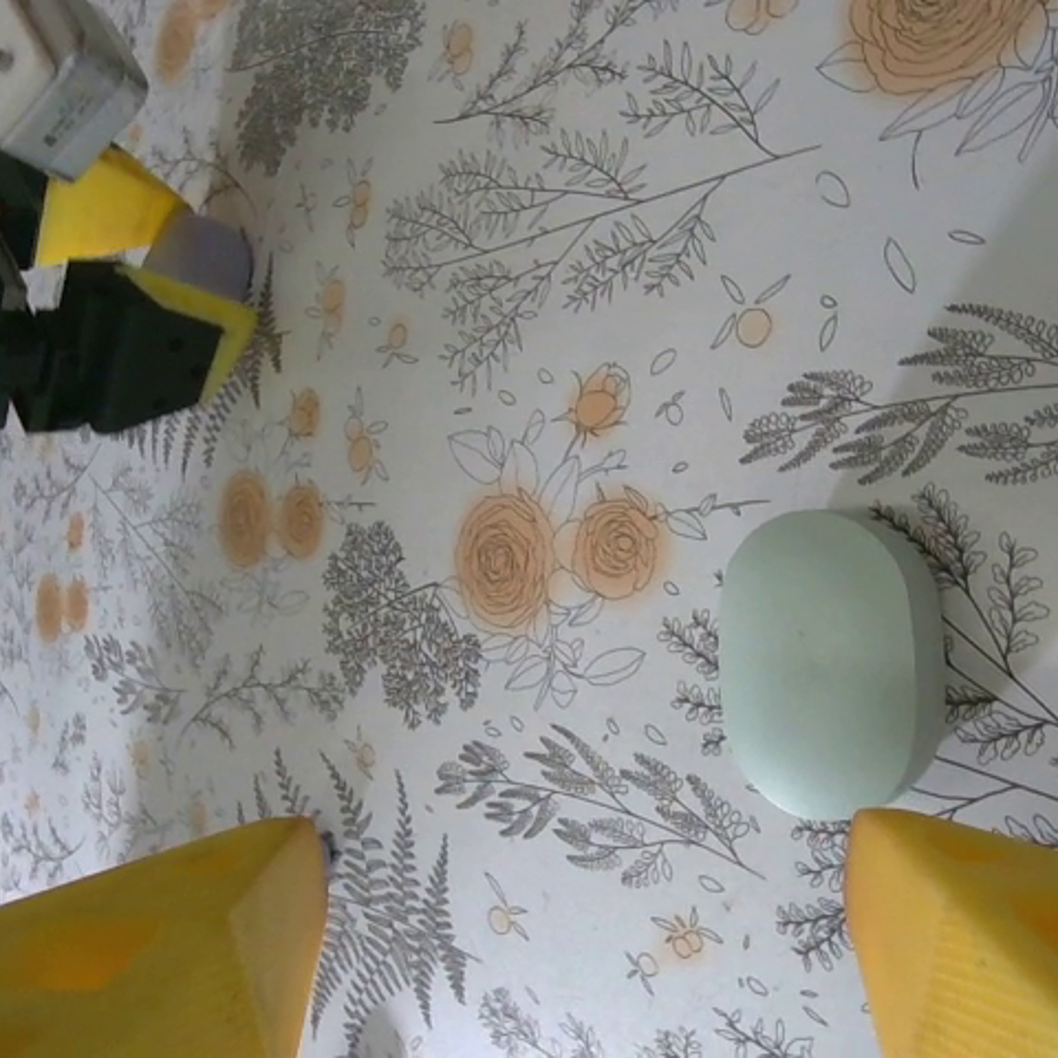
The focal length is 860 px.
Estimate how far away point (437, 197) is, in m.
0.28
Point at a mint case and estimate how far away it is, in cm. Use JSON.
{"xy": [834, 662], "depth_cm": 15.9}
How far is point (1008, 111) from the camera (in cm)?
16.7
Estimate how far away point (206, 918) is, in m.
0.07
